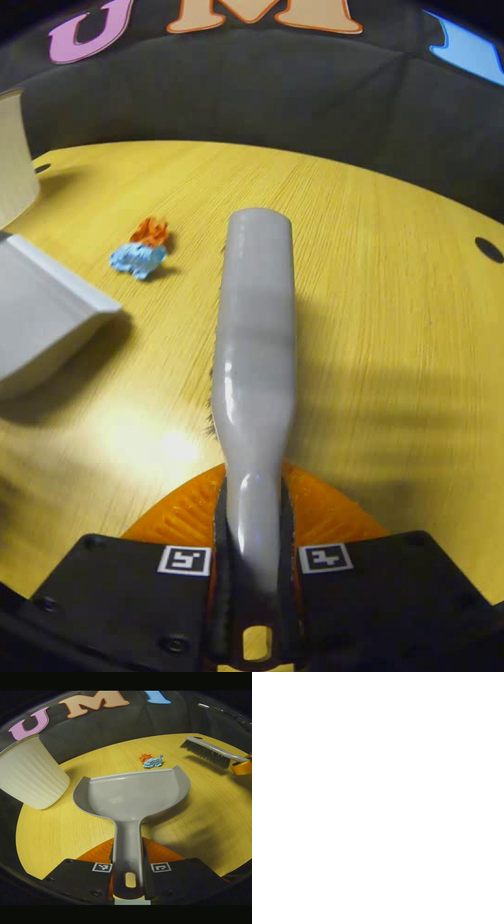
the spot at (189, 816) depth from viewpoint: 6.7 inches.
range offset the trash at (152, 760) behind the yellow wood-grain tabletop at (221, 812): 5.1 inches.
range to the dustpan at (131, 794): 8.6 inches.
